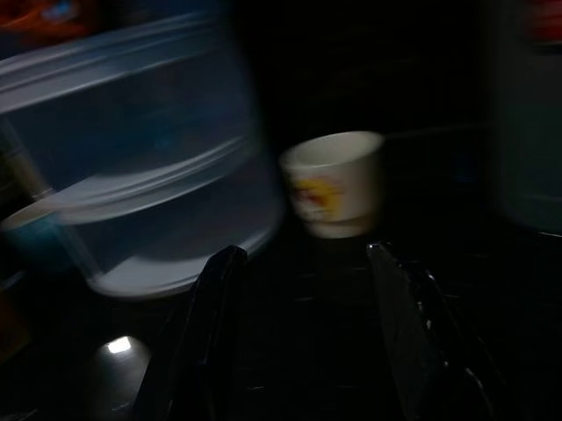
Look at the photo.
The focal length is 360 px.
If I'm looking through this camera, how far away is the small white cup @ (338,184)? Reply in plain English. The small white cup @ (338,184) sits 33.4 cm from the camera.
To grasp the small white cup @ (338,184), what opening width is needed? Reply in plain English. In reality, the small white cup @ (338,184) is 9.0 cm wide.
